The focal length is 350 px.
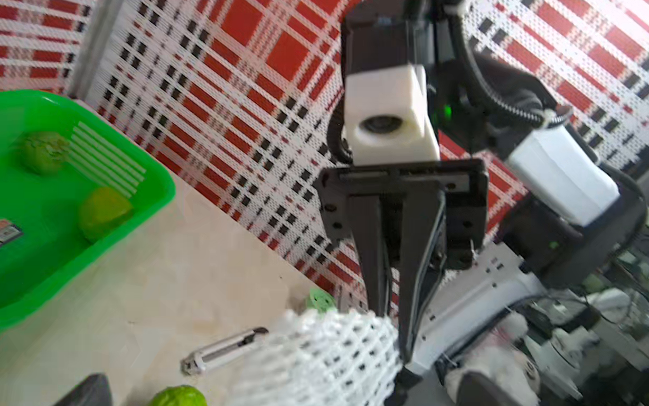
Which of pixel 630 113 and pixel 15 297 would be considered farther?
pixel 630 113

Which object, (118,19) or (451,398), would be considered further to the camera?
(451,398)

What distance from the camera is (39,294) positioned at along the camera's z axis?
0.961 ft

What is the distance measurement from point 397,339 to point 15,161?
23.52 inches

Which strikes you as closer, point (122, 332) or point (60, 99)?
point (122, 332)

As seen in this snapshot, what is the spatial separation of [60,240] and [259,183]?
0.42 meters

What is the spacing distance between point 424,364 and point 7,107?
0.66 m

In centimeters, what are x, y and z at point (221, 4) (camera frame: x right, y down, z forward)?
(-21.0, -37.5, 68.7)

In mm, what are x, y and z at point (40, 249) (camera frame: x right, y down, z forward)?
(-365, 56, 419)

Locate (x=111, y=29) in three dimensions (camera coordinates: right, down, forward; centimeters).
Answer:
(-46.7, -35.6, 71.7)

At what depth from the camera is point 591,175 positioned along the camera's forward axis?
1.234 feet

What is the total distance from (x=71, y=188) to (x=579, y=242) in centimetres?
68.5

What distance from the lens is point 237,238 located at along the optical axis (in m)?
0.74

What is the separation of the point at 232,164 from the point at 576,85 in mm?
675

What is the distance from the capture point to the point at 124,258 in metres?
0.51

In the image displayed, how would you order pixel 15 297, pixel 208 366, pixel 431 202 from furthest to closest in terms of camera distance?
1. pixel 208 366
2. pixel 15 297
3. pixel 431 202

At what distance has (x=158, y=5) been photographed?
0.70 meters

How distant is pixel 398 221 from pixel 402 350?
78 millimetres

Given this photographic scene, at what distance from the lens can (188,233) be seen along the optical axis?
2.108 feet

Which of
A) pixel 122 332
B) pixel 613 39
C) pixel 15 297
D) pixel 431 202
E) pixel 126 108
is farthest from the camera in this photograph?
pixel 126 108

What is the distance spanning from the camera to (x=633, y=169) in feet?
2.37

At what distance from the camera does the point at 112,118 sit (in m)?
0.79

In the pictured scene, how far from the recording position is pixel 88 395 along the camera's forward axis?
0.08 metres
